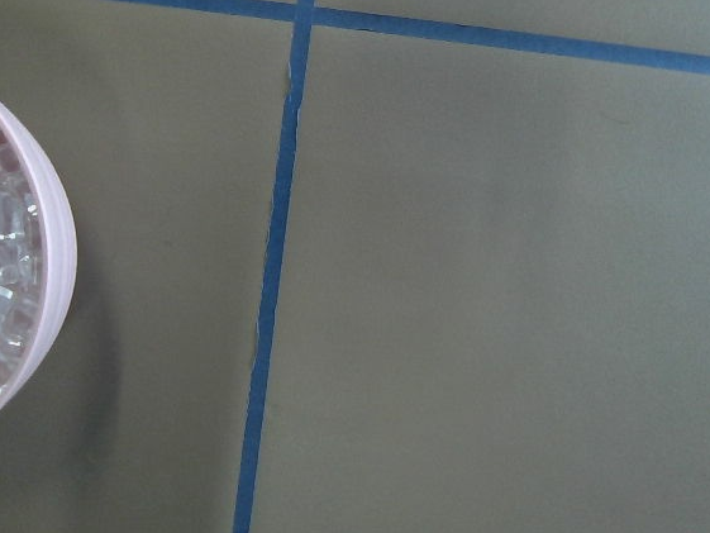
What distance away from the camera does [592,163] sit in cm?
33.9

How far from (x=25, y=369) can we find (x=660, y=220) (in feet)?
1.111

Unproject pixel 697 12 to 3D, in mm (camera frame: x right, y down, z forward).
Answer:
(195, -145, 334)

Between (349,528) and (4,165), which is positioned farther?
(349,528)

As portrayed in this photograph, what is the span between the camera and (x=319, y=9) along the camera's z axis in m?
0.330

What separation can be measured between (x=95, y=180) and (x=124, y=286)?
6.3 centimetres

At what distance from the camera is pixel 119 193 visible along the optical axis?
0.334 m

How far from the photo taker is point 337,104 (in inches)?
13.14

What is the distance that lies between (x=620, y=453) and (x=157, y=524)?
0.279m

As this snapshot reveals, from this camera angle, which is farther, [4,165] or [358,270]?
[358,270]

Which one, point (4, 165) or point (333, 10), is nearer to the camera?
point (4, 165)

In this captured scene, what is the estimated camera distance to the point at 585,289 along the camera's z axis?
34.4 cm

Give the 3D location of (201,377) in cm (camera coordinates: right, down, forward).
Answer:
(-9.0, 6.5, 34.3)

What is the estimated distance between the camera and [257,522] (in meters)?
0.349

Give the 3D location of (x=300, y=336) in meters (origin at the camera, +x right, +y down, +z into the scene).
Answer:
(-0.032, 0.041, 0.343)

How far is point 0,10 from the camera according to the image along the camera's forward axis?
326 millimetres

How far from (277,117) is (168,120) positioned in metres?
0.062

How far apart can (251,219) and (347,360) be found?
0.326ft

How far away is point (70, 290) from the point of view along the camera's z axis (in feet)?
0.938

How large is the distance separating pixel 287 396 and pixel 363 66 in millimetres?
196

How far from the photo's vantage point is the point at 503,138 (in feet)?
1.105
